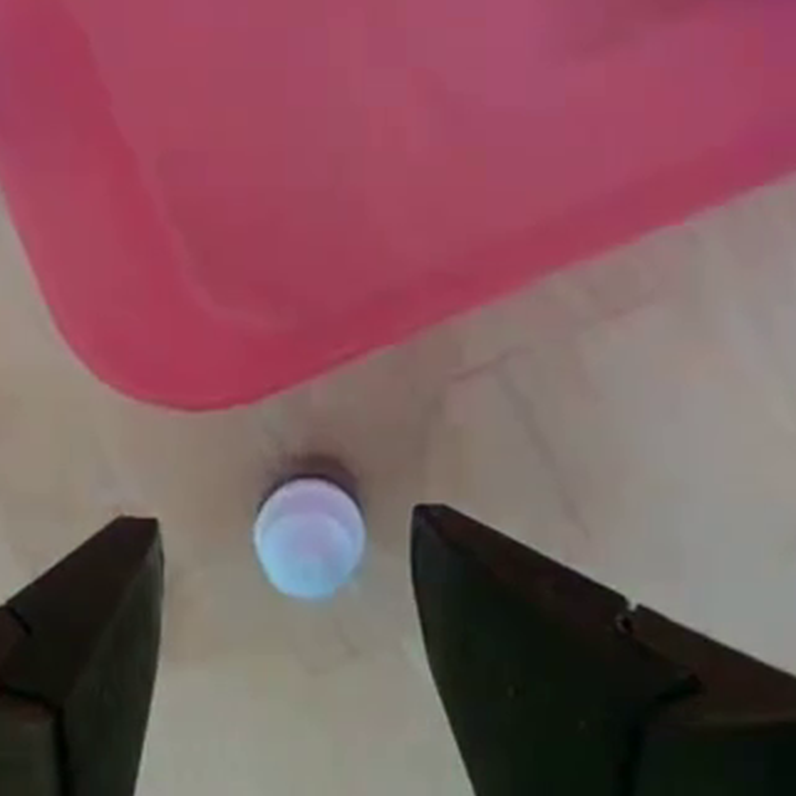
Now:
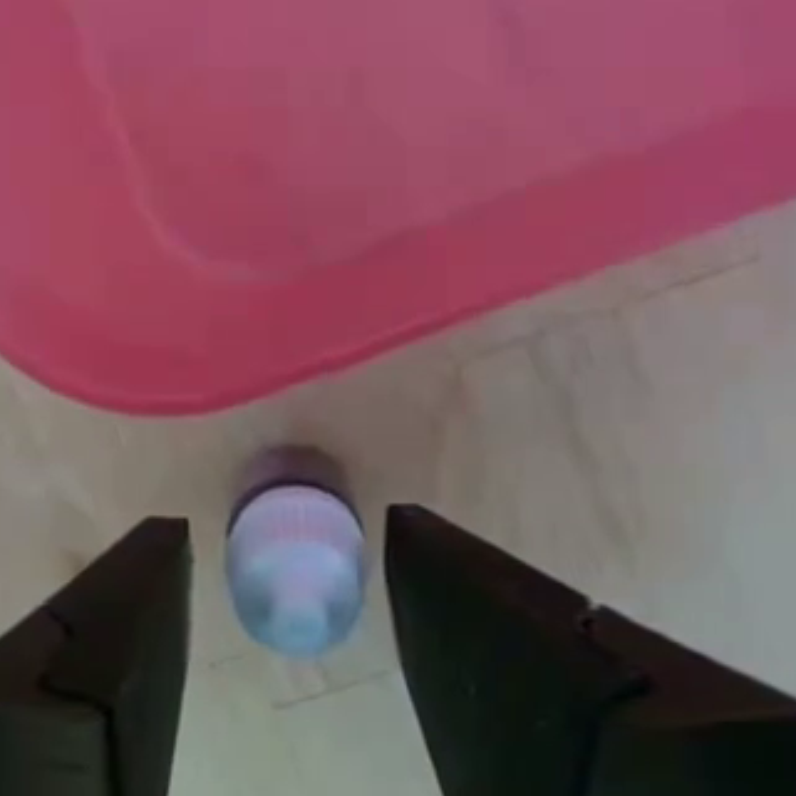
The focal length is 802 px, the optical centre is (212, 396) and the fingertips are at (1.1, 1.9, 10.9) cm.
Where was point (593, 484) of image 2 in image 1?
[555, 476]
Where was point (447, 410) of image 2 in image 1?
[433, 422]
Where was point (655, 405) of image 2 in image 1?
[600, 411]
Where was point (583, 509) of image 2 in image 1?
[548, 495]
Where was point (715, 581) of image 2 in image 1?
[659, 550]
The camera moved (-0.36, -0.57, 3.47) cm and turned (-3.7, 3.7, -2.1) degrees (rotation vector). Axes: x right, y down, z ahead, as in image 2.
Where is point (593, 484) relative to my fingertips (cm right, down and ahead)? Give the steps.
In image 1: (555, 476)
Lens distortion: small
Corrected for the turn = (555, 476) rotated by (3.7, -3.7, 2.1) degrees = (492, 434)
Shift in x = 492 - 593 = -101 px
Pixels from centre = 492 - 212 = 280 px
Depth = (focal length · move right - pixels from centre · move ahead) / shift = (802 · (-0.36) - 280 · 3.47) / (-101) = (-288.72 - 971.6) / (-101) = -1260.32 / (-101) = 12.5 cm
Right of the camera = (x - centre x) · depth / focal length = (593 - 212) · 12.5 / 802 = 5.9 cm
Down from the camera = (y - centre y) · depth / focal length = (484 - 396) · 12.5 / 802 = 1.4 cm
From the fingertips = (right, down, depth) - fingertips = (5.9, 1.4, 12.5) - (1.1, 1.9, 10.9) = (4.8, -0.5, 1.6) cm
Between the fingers? no
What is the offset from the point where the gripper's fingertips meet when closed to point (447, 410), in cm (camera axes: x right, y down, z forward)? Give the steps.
In image 1: (433, 422)
Lens distortion: small
Corrected for the turn = (433, 422) rotated by (3.7, -3.7, 2.1) degrees = (378, 377)
Shift in x = 378 - 447 = -69 px
Pixels from centre = 378 - 212 = 166 px
Depth = (focal length · move right - pixels from centre · move ahead) / shift = (802 · (-0.36) - 166 · 3.47) / (-69) = (-288.72 - 576.02) / (-69) = -864.74 / (-69) = 12.5 cm
Right of the camera = (x - centre x) · depth / focal length = (447 - 212) · 12.5 / 802 = 3.7 cm
Down from the camera = (y - centre y) · depth / focal length = (410 - 396) · 12.5 / 802 = 0.2 cm
From the fingertips = (right, down, depth) - fingertips = (3.7, 0.2, 12.5) - (1.1, 1.9, 10.9) = (2.6, -1.7, 1.6) cm
Between the fingers? no
